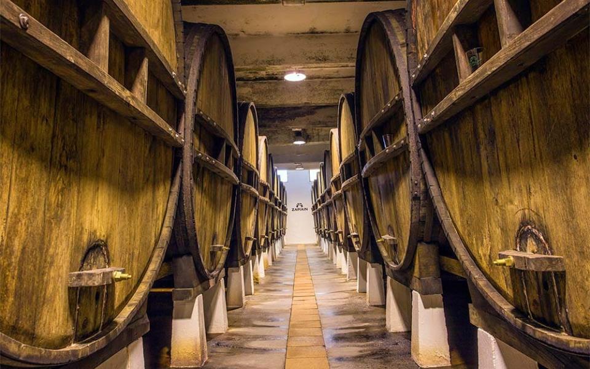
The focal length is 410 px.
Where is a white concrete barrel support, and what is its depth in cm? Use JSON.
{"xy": [397, 307], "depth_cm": 469.1}
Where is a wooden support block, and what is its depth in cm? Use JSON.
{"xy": [533, 261], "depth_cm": 211.5}
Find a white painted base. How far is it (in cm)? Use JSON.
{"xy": [216, 309], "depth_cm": 492.8}
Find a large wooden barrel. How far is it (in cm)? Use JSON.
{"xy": [207, 162], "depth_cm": 400.0}
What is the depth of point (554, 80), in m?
2.09
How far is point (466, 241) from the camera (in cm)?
288.8
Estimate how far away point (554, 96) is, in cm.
209.3
